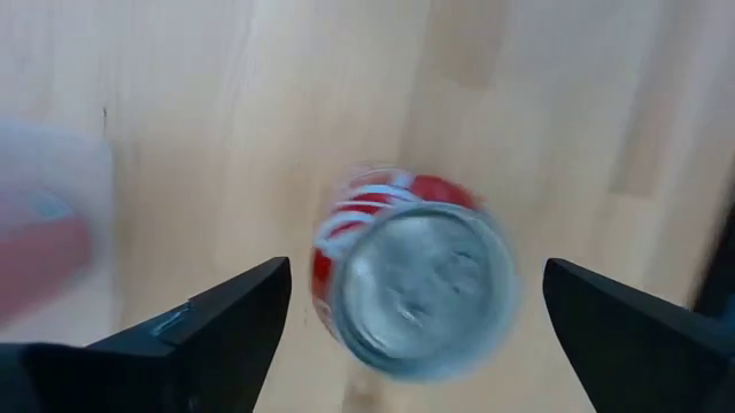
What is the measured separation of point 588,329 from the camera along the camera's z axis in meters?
0.084

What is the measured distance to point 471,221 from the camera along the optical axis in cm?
10.4

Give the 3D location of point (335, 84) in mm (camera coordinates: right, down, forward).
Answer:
(-20, -70, 208)

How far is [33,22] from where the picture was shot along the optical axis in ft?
0.607

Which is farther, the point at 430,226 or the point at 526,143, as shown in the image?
the point at 526,143

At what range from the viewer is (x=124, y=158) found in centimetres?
20.2

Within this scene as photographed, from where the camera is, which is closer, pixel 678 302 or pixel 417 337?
pixel 417 337

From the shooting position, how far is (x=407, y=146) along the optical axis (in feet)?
0.719

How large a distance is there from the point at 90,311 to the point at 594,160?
32.0cm

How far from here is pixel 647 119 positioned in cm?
23.3

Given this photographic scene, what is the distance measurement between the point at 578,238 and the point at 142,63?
27.9 cm

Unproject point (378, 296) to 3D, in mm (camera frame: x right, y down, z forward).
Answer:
(2, 24, 103)

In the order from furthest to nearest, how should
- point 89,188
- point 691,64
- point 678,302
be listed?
1. point 678,302
2. point 691,64
3. point 89,188

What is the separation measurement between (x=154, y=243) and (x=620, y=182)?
0.291 meters

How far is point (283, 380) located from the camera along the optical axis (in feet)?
0.781

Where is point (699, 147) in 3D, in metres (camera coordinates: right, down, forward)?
(0.216, -0.041, 0.241)

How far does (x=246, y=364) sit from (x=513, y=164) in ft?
0.649

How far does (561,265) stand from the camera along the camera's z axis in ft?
0.317

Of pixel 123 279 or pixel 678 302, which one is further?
pixel 678 302

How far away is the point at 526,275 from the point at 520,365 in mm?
66

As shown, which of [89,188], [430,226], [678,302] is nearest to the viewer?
[430,226]

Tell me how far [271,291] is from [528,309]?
0.211 meters

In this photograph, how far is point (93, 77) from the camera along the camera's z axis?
193 millimetres
